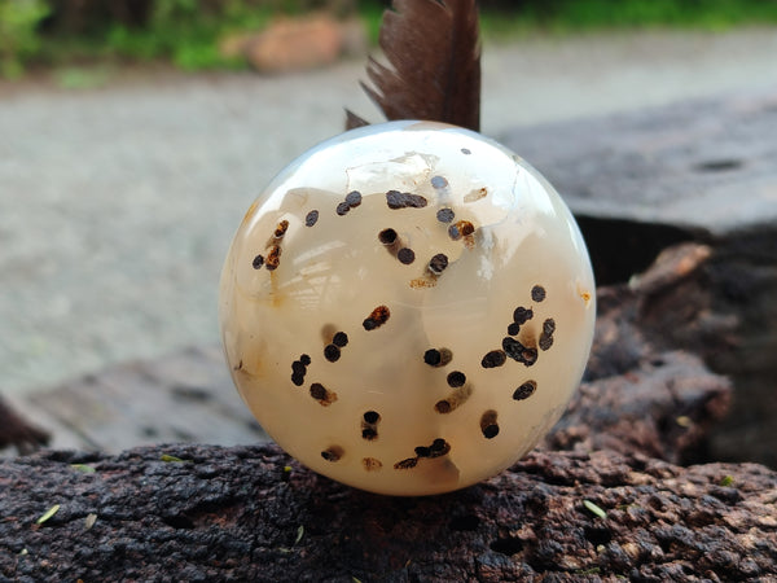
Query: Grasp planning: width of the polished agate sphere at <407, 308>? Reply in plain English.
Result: Looks like 64 mm.
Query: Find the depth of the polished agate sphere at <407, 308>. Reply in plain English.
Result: That's 229 mm.
